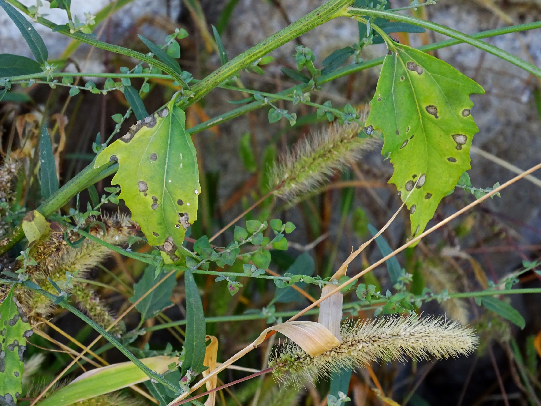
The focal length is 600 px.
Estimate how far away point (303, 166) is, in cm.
25.4
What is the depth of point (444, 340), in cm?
19.7
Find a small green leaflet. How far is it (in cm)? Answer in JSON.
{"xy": [423, 127], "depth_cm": 17.8}
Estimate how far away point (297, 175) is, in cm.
25.3
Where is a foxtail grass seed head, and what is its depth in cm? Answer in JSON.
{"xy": [377, 346], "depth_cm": 19.4}
